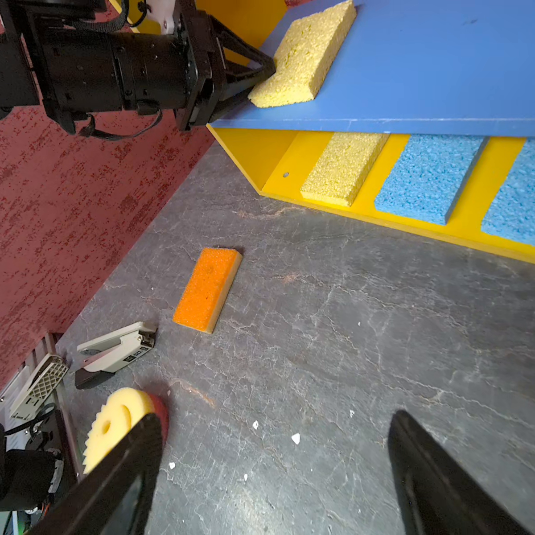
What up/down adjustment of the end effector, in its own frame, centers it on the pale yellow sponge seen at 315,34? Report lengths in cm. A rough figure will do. up by 15 centimetres
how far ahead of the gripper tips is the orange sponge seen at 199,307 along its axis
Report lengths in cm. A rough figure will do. around 28 centimetres
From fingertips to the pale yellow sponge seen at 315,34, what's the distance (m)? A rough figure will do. around 0.35 metres
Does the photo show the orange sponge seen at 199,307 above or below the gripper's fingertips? above
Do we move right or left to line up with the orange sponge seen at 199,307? left
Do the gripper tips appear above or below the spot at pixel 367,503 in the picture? above
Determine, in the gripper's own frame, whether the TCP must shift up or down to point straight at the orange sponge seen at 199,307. down
